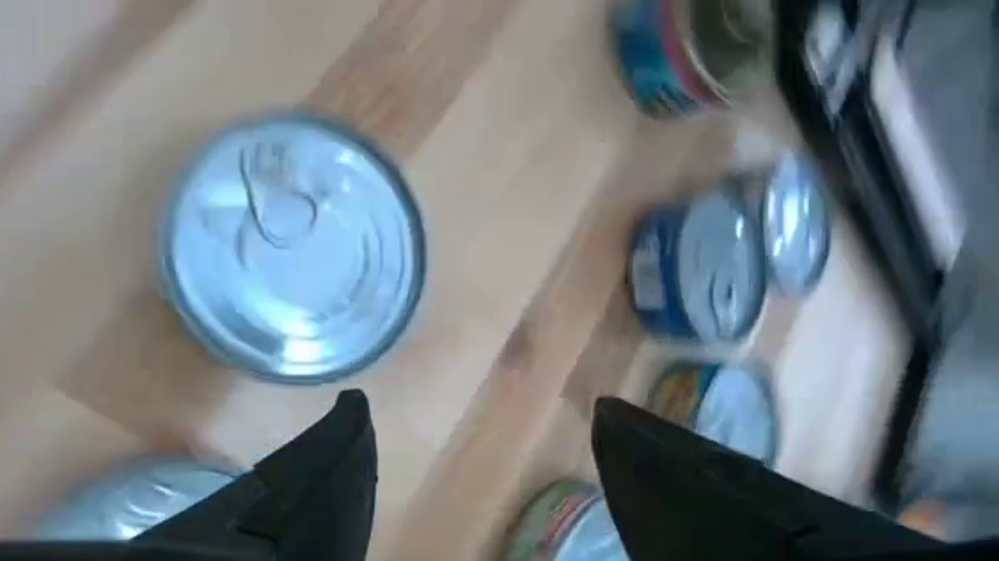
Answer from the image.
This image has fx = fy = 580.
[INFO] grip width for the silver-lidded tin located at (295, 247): 80 mm
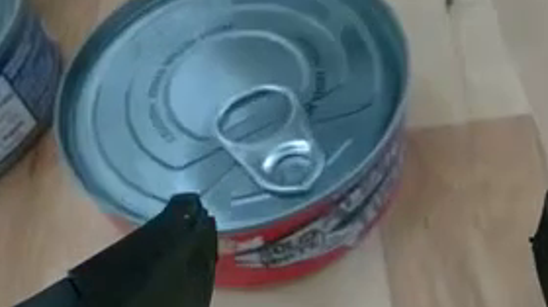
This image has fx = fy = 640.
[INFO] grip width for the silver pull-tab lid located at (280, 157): 18 mm
